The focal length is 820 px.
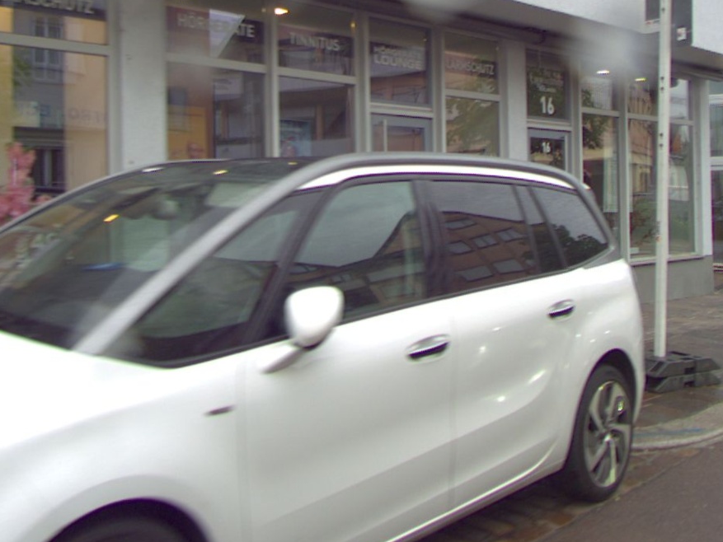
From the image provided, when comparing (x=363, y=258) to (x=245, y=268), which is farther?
(x=245, y=268)

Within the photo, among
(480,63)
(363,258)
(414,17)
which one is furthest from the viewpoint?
(480,63)

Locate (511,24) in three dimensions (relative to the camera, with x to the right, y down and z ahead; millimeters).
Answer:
(1631, -2595, 8931)

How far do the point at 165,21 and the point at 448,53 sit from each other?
11.8ft

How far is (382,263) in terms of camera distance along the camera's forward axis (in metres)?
3.49

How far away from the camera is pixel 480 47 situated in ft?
32.5

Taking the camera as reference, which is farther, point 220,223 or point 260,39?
point 260,39

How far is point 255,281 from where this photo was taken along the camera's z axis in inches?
159

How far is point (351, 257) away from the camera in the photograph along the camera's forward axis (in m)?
3.61

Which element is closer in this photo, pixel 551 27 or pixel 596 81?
pixel 551 27

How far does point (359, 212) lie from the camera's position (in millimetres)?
3343

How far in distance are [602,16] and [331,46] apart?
3348mm

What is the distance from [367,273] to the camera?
3.44 meters

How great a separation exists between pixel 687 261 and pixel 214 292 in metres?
10.5

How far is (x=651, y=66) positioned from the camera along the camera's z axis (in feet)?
39.7

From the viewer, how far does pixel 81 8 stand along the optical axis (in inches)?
233

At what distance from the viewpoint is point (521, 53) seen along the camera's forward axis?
9.75 meters

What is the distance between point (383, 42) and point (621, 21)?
9.95 feet

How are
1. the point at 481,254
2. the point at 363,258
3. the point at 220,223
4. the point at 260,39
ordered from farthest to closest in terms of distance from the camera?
the point at 260,39 > the point at 481,254 > the point at 363,258 > the point at 220,223

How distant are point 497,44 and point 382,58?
6.81ft

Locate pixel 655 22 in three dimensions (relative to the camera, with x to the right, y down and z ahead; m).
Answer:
(2.36, -1.94, 6.70)

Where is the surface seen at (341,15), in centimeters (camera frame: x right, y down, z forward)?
(-22, -263, 857)

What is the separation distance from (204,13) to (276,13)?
0.84 m
